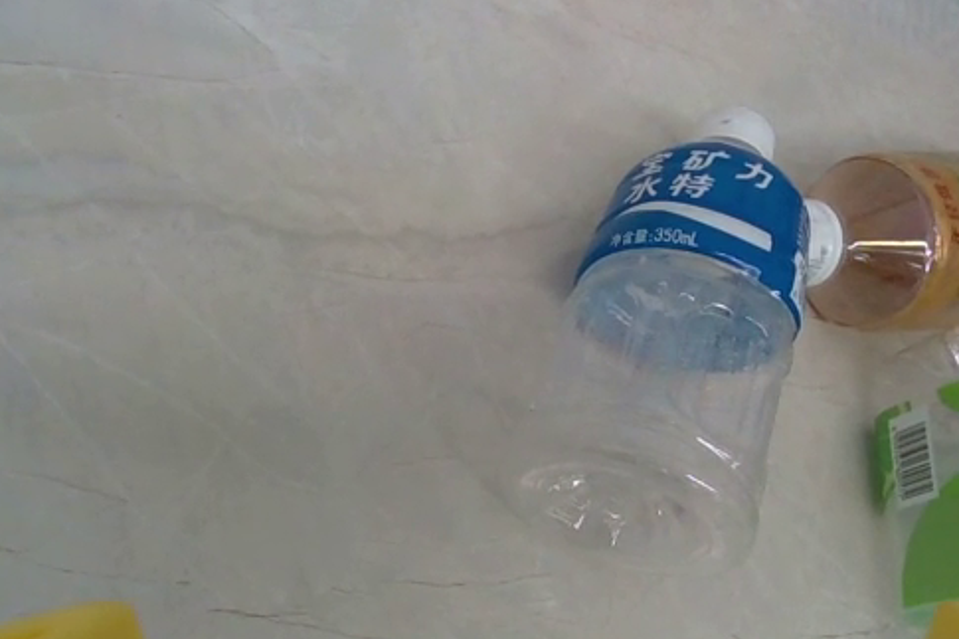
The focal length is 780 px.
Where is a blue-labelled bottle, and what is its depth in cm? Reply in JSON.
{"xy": [641, 442], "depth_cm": 17.9}
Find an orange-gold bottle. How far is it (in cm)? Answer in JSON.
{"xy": [926, 240], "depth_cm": 26.2}
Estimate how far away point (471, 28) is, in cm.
29.2
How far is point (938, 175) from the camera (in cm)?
27.2
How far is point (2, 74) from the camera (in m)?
0.206
